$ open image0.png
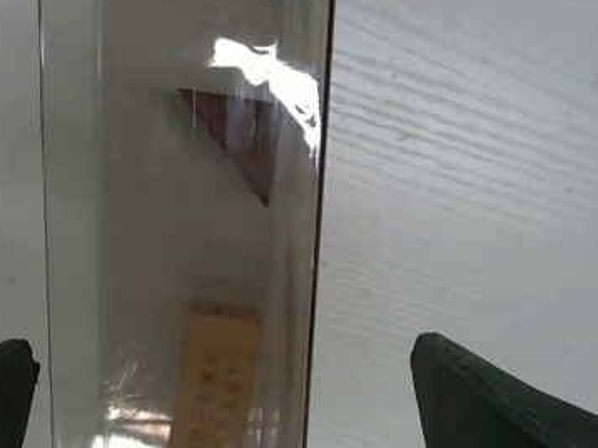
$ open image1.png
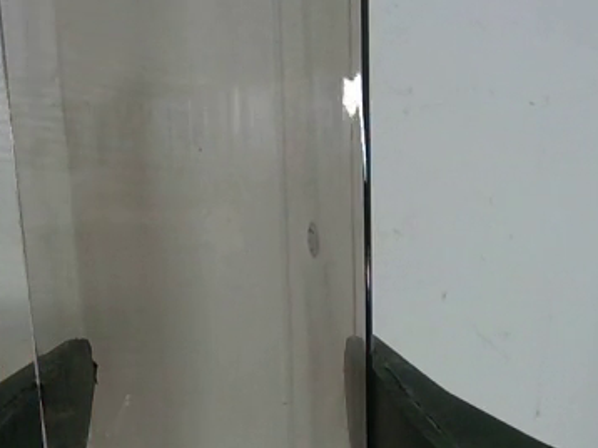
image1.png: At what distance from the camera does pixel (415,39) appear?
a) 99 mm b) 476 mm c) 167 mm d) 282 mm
d)
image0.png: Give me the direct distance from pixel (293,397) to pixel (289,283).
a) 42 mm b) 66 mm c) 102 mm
a)
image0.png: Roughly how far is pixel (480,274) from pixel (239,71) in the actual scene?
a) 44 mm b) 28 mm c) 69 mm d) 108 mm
d)
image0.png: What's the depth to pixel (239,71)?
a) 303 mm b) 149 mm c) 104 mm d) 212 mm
d)
